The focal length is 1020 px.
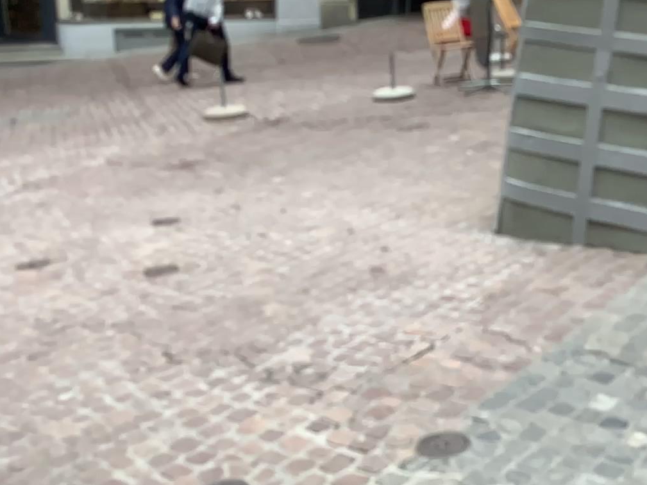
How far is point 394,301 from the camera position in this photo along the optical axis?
455cm

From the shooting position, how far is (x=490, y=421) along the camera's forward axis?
129 inches

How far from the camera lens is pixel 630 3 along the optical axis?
470cm

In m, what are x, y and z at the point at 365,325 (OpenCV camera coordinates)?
(0.18, 0.35, 4.31)

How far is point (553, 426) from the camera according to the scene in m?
3.20

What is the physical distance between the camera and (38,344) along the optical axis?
4573 millimetres

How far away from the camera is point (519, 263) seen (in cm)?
488

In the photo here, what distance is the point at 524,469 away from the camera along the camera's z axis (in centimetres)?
296

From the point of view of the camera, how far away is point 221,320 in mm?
4582

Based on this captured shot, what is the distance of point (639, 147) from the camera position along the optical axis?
4766 millimetres
